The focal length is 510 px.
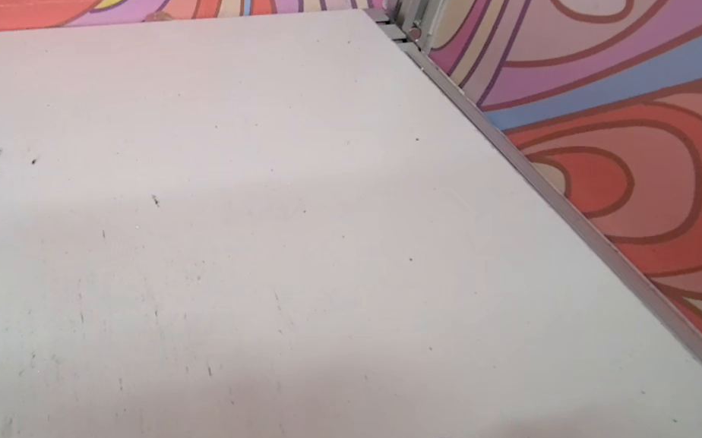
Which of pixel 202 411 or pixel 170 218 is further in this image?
pixel 170 218

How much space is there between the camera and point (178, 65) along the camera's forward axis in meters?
0.328

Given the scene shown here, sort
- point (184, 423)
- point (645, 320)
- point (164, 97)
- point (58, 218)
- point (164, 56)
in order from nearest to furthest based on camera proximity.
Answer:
1. point (184, 423)
2. point (58, 218)
3. point (645, 320)
4. point (164, 97)
5. point (164, 56)

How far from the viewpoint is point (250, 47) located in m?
0.364

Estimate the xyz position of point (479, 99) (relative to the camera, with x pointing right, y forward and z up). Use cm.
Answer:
(9.6, 46.1, 9.2)

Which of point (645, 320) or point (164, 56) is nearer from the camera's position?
point (645, 320)

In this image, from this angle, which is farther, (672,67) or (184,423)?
(672,67)

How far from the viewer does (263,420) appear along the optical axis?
0.189 metres

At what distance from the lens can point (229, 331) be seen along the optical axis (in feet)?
0.681

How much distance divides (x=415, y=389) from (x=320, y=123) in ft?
0.529

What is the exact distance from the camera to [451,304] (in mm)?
253

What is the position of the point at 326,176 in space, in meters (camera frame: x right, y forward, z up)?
(-0.015, 0.290, 0.022)

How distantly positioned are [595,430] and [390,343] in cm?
7.5

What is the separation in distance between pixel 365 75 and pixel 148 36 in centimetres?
15.9

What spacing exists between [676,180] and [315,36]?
0.229 meters

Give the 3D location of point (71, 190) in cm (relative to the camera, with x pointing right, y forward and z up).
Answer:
(-13.9, 23.1, 1.3)

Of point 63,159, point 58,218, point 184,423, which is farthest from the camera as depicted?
point 63,159

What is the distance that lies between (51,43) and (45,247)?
0.595ft

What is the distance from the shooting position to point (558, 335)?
25.8cm

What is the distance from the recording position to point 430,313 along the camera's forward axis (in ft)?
0.806

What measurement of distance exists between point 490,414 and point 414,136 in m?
0.161

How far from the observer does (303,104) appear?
33.2 cm

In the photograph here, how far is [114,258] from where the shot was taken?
213mm
